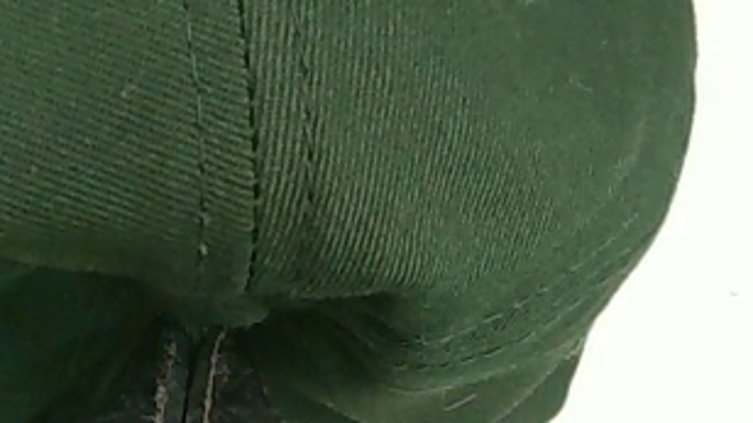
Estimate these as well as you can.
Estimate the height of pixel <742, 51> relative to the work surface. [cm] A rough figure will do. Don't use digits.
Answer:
zero centimetres
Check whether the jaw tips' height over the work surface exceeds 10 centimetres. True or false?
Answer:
true
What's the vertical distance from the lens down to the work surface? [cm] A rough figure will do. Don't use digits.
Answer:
thirty-seven centimetres
